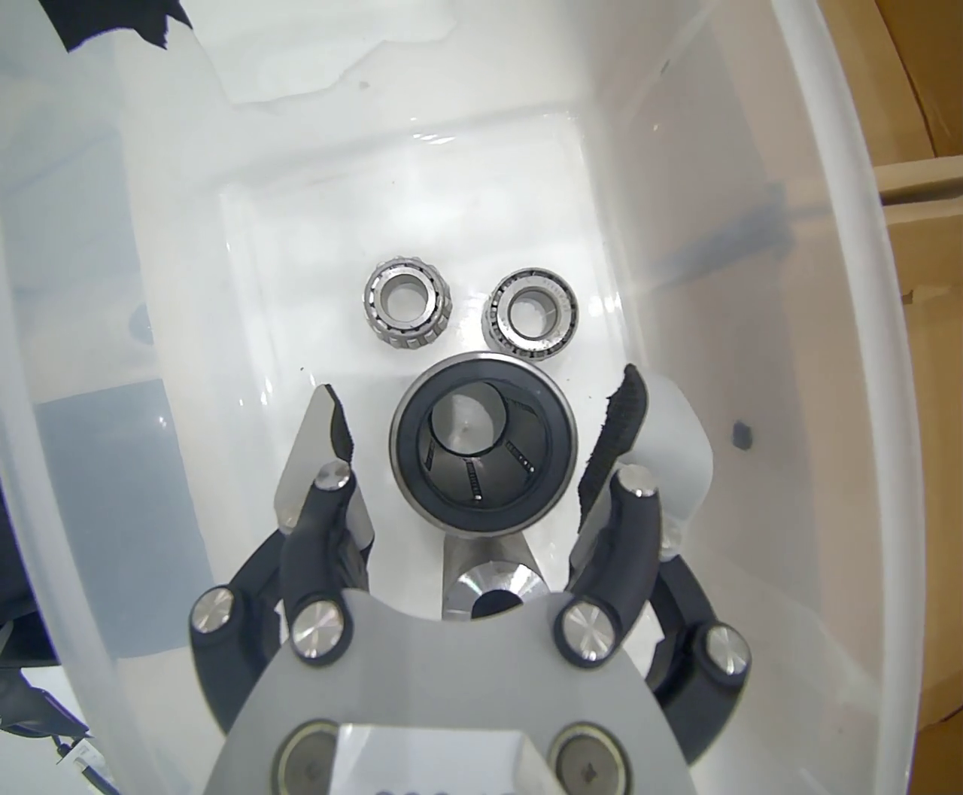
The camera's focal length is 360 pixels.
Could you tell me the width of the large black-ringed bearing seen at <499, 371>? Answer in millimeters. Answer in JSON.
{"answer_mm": 51}
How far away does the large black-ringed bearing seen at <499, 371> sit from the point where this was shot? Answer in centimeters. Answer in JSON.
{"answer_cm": 10.2}
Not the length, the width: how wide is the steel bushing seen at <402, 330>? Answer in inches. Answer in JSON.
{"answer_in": 1.4}
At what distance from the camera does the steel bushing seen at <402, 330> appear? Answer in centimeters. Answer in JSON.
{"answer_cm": 14.7}
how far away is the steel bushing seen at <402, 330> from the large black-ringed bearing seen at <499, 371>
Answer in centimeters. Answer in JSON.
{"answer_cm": 6.0}
